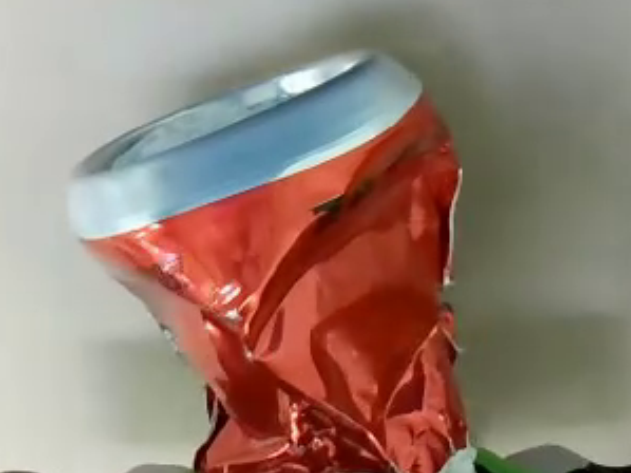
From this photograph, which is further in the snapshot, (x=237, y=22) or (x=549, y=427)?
(x=549, y=427)

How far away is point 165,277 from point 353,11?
66 millimetres

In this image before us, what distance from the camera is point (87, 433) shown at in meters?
0.172

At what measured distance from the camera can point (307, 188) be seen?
0.320 ft

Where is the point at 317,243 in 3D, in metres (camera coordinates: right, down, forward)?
(0.000, 0.001, 0.100)

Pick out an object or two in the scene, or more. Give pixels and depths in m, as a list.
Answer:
- red can [311,338]: 0.102 m

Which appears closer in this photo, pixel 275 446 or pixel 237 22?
pixel 275 446

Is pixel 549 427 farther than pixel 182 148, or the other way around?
pixel 549 427

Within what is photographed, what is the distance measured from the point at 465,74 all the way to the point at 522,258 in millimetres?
39

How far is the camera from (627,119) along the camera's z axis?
14.0 centimetres

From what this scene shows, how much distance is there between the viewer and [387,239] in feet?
0.338

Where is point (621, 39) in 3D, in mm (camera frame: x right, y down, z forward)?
(58, -37, 135)

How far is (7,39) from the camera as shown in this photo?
0.472ft

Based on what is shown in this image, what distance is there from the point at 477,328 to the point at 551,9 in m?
0.066

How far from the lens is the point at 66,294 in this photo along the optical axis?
161 mm

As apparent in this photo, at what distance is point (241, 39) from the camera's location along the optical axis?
14.1 centimetres

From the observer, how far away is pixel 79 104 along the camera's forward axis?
0.147 m

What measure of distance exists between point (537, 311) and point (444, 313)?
0.172 ft
